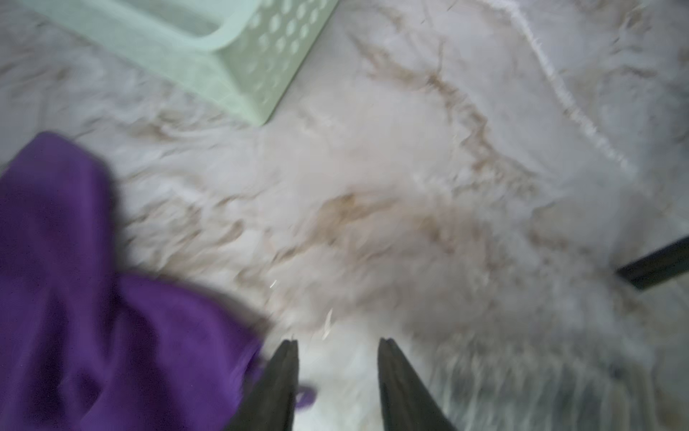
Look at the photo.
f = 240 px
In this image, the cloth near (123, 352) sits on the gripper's left.
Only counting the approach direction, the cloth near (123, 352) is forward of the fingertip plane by 3.9 centimetres.
